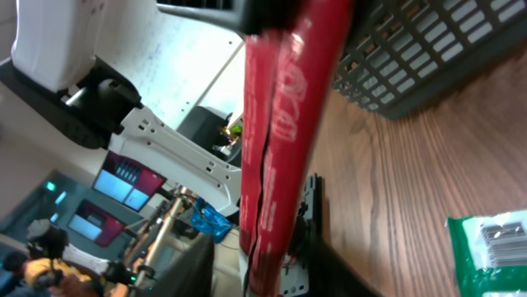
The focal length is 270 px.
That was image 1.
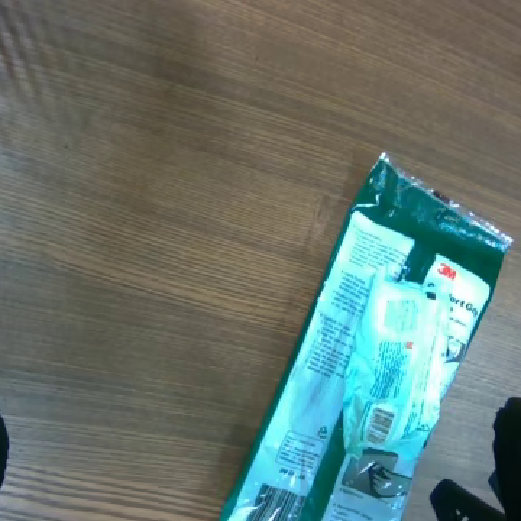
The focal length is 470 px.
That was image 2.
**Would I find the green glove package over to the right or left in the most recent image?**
Right.

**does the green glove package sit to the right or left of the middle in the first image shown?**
Right.

